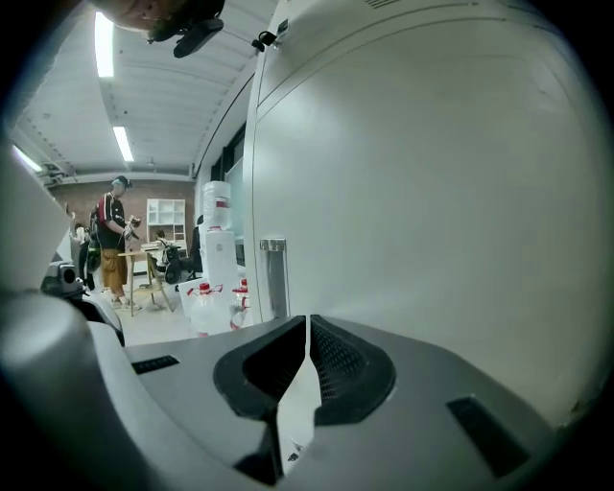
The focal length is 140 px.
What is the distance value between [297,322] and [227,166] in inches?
122.40

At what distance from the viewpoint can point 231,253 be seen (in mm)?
1275

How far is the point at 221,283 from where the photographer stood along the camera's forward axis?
1.21 metres

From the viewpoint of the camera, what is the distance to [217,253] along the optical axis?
1.19 m

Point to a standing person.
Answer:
(116, 245)

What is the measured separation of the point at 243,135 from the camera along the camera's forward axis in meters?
1.97

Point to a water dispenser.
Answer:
(218, 240)

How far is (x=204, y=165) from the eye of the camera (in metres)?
2.75

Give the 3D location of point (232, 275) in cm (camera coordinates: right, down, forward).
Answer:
(-71.3, 31.0, 128.3)

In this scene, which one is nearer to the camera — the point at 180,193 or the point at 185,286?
the point at 185,286

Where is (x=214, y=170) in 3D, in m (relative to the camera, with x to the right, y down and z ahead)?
(-2.110, -1.667, 2.767)

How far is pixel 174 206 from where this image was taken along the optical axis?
287.6 cm

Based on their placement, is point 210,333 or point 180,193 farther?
point 180,193

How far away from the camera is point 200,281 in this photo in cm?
117.3

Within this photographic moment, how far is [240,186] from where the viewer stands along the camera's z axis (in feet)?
6.44

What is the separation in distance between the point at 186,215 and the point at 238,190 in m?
2.38

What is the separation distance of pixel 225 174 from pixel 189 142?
3.985 feet

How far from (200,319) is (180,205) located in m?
3.74
